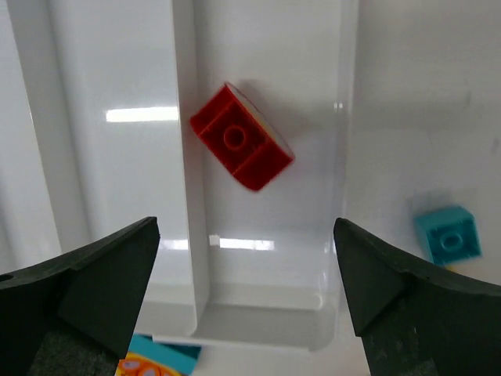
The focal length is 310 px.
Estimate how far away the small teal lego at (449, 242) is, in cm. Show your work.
Real span ≈ 3.6 cm
Edge pixels: (441, 210), (454, 262)
Apparent span = √((454 − 441)² + (262 − 210)²) = 54 px
Depth = focal length × real span / apparent span = 310 × 3.6 / 54 = 20.7 cm
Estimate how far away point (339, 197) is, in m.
0.219
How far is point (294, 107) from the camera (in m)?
0.203
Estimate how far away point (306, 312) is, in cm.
25.0
